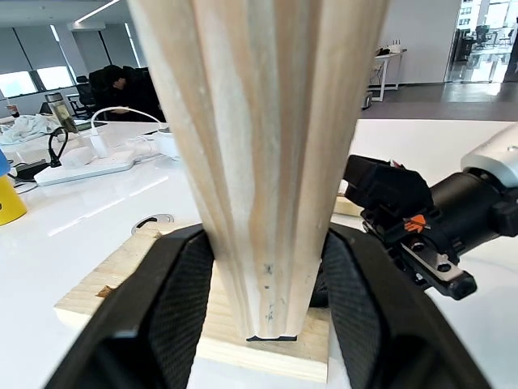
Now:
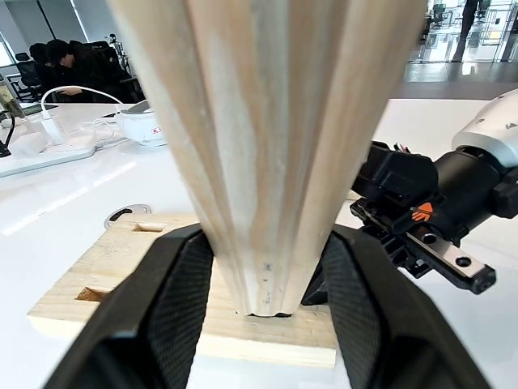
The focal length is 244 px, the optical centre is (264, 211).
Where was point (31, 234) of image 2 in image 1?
[69, 236]
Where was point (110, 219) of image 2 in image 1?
[137, 226]
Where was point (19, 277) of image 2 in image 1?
[53, 273]
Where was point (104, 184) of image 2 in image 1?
[137, 194]
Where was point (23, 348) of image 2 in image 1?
[47, 337]
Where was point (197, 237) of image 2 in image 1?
on the gripper
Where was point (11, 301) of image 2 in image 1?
[43, 294]
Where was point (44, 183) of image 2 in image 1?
[87, 191]
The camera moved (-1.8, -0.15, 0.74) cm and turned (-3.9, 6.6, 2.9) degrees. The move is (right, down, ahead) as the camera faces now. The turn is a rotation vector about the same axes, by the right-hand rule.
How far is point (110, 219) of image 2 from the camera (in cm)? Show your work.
Same point in image 1: (137, 226)
Lens distortion: small
Without the rotation = (137, 226) rotated by (3.9, -6.6, -2.9) degrees = (100, 217)
Parallax in x = 100 − 110 = -10 px
Pixels from centre = 100 − 264 = -164 px
Depth = (focal length × move right − pixels from centre × move ahead) / parallax = (244 × (-1.8) − (-164) × 0.74) / (-10) = (-439.2 − (-121.36)) / (-10) = -317.84 / (-10) = 31.8 cm
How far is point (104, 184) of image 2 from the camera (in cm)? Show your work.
Same point in image 1: (137, 194)
Lens distortion: small
Without the rotation = (137, 194) rotated by (3.9, -6.6, -2.9) degrees = (97, 183)
Parallax in x = 97 − 104 = -7 px, too small to triangulate
Depth ≈ 40.1 cm
